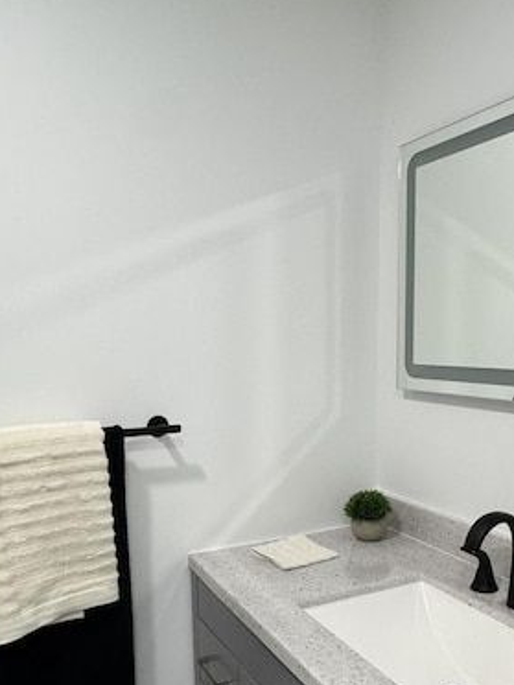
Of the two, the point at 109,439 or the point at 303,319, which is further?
the point at 303,319

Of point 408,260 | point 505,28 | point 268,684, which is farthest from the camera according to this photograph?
point 408,260

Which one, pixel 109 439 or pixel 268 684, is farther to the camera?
pixel 109 439

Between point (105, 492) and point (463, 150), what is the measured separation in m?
1.08

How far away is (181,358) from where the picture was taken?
150 cm

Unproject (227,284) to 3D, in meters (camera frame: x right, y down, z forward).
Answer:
(-0.06, -0.12, 1.54)

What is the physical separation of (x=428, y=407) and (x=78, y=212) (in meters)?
0.91

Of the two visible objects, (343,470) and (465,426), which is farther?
(343,470)

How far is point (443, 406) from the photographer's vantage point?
1495mm

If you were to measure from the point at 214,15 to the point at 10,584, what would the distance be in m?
1.29

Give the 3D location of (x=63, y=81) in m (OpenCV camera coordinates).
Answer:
(-0.38, -0.51, 1.43)

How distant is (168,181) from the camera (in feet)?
4.93

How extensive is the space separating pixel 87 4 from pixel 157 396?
0.82 metres

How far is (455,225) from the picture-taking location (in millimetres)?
1466

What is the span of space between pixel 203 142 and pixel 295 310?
44cm

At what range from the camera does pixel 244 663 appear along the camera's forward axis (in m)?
1.19

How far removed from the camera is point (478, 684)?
106 cm

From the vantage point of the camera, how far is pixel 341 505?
66.2 inches

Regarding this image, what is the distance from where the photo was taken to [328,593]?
1243mm

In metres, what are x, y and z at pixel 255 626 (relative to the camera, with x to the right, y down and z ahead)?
(0.00, 0.53, 1.12)

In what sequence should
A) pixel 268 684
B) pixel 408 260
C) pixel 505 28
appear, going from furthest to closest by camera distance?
pixel 408 260, pixel 505 28, pixel 268 684

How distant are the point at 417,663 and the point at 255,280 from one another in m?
0.94

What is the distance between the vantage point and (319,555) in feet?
4.72
